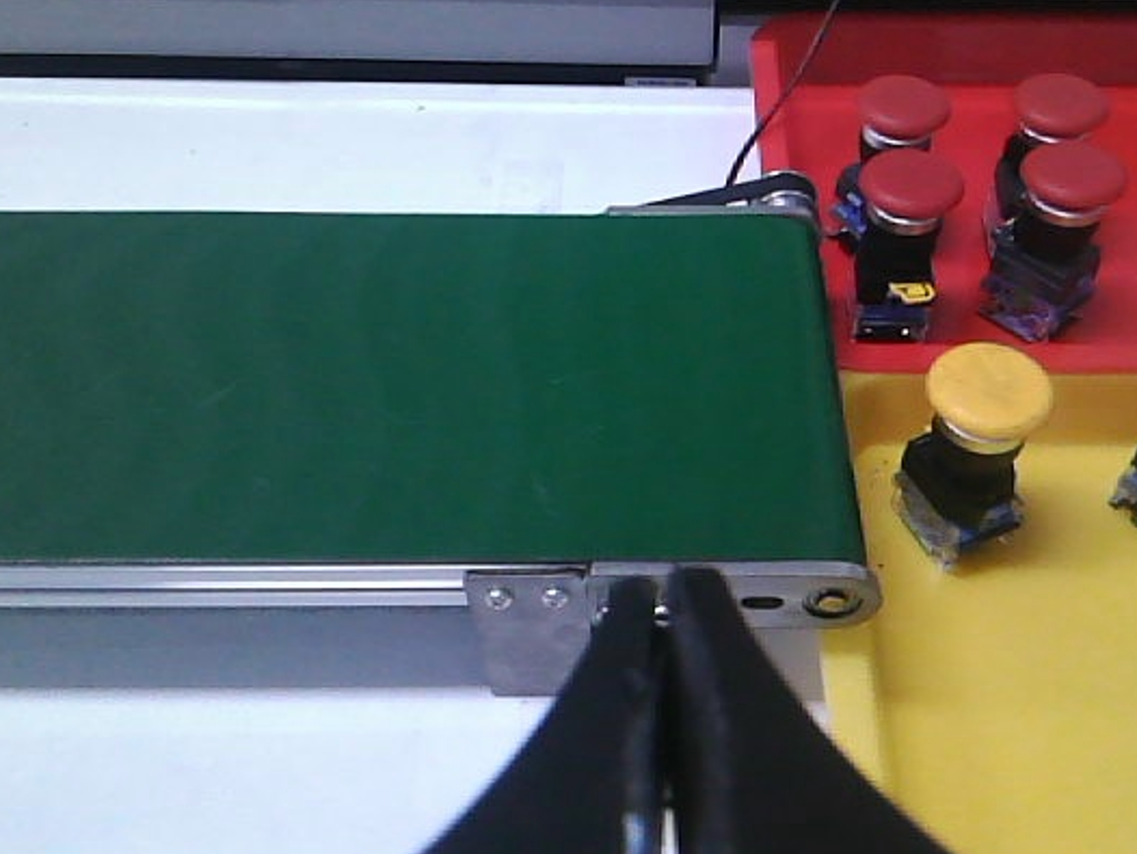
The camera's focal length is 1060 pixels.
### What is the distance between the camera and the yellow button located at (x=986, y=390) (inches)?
12.7in.

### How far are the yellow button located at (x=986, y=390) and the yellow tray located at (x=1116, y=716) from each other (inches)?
4.3in.

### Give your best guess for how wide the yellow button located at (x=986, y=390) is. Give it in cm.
3.6cm.

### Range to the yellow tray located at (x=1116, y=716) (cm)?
33.2cm.

